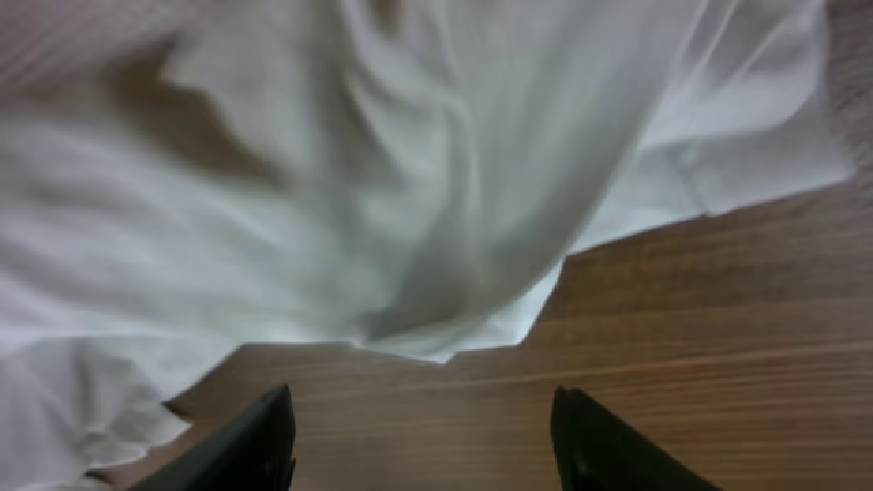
Query: How far is the white fabric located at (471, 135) from the end of the gripper fingers? (Unit: cm)
Result: 6.4 centimetres
